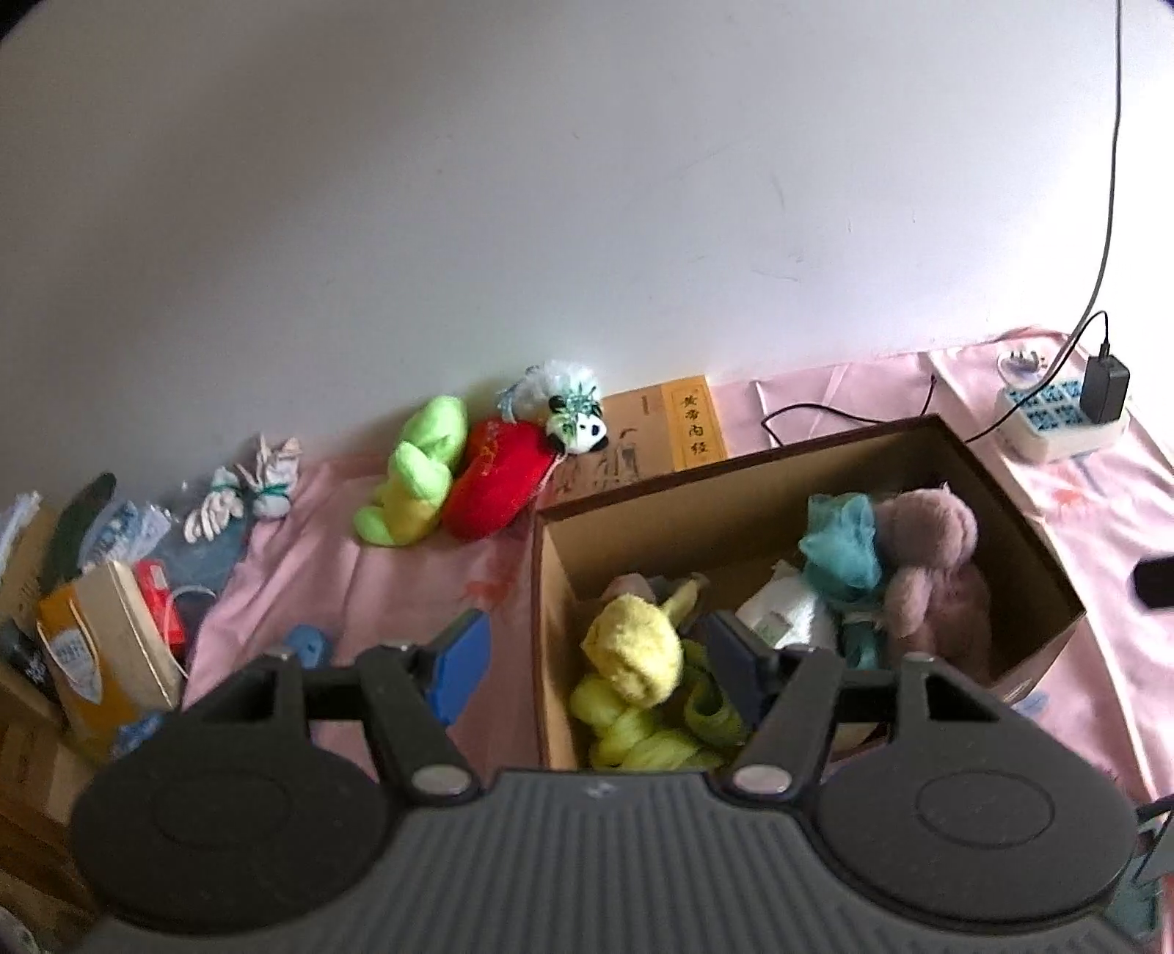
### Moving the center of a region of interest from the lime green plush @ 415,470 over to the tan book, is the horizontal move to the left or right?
right

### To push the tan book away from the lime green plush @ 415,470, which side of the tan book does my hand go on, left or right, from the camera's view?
left

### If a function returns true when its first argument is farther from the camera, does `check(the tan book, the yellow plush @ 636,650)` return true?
yes

